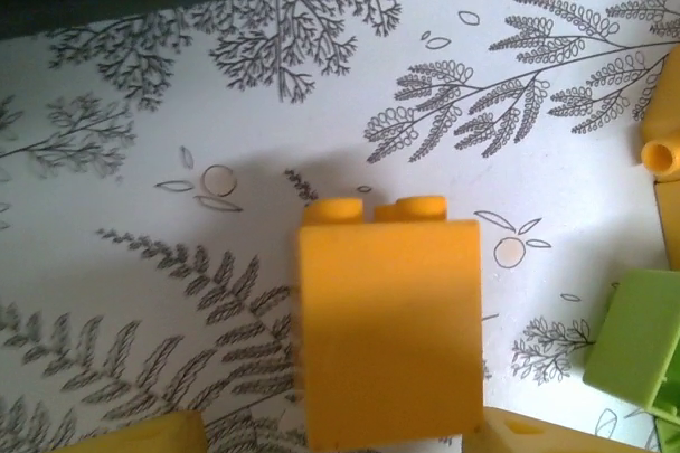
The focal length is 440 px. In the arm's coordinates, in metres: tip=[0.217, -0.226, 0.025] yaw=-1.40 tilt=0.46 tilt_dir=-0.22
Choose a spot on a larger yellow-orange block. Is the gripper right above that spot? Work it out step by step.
Larger yellow-orange block: pixel (390, 369)
Going straight down, the gripper lands at: (334, 428)
Error right in the picture ~ 0.006 m
Error up in the picture ~ 0.017 m
Picture right, in the arm's axes = (cos(yaw), sin(yaw)) = (cos(-1.40), sin(-1.40)) = (0.170, -0.985)
Picture up, in the arm's axes = (-sin(yaw), cos(yaw)) = (0.985, 0.170)
Move = error right * picture right + error up * picture up = 0.006 * (0.170, -0.985) + 0.017 * (0.985, 0.170) = (0.018, -0.003) m
Target = tip + move = (0.217, -0.226) + (0.018, -0.003) = (0.235, -0.229) m
Distance to move = sqrt(0.018**2 + (-0.003)**2) = 0.018 m
Lined up (within 0.02 m)? 0.018 < 0.02, so yes
